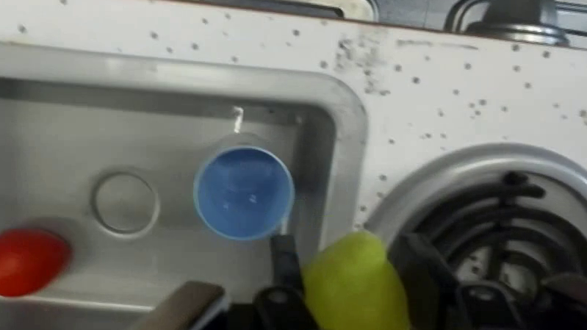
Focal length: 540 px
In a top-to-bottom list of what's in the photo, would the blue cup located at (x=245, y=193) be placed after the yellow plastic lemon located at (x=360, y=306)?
No.
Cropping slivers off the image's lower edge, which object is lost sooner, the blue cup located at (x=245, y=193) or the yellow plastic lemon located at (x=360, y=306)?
The yellow plastic lemon.
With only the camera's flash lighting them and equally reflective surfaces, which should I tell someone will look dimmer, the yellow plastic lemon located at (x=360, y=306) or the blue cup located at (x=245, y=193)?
The blue cup.
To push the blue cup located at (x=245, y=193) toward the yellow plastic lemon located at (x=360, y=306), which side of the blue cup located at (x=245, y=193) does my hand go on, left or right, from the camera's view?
Left.
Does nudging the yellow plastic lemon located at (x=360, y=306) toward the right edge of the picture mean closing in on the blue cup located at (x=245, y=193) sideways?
No.
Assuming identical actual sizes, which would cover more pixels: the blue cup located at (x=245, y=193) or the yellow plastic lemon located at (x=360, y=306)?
The yellow plastic lemon.
